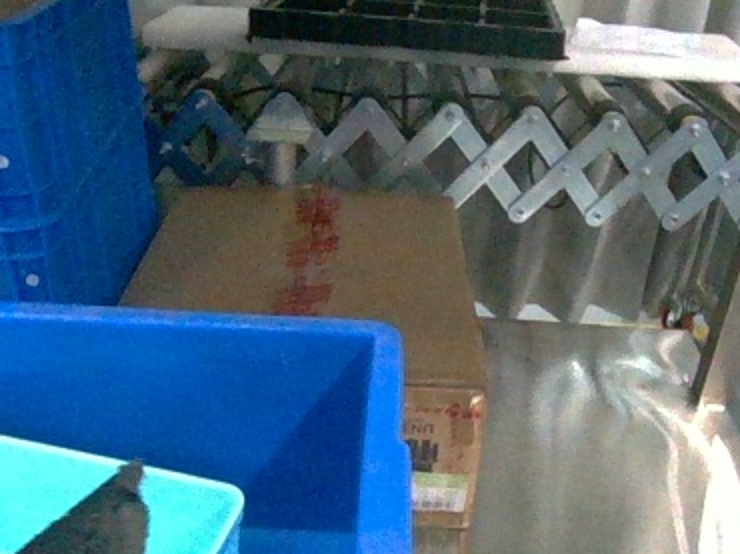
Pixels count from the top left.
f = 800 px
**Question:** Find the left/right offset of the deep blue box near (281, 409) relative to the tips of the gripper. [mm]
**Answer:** Left by 78 mm.

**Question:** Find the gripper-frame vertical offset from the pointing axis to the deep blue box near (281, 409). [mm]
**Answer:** Down by 244 mm.

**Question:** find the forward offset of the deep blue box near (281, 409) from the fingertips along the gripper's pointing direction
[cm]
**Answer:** Roughly 34.8 cm.

